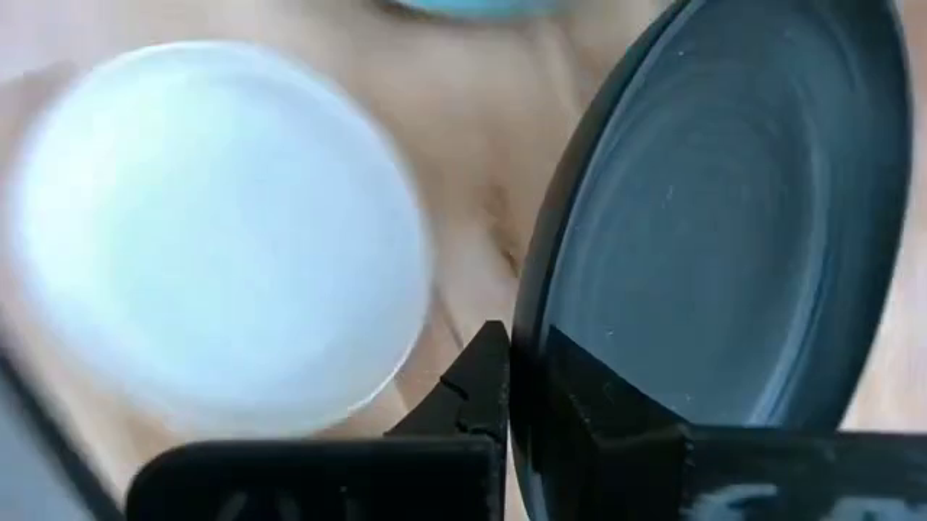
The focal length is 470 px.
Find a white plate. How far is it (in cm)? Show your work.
Location: (220, 245)
Edge pixels: (37, 125), (410, 349)
Size in the image = sqrt((410 - 37)**2 + (349 - 125)**2) = 435 px
Real size ~ 20.6 cm
Depth = focal length * real size / size in the image = 470 * 20.6 / 435 = 22.3 cm
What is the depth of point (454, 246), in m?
0.234
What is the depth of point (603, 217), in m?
0.117
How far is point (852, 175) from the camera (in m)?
0.167
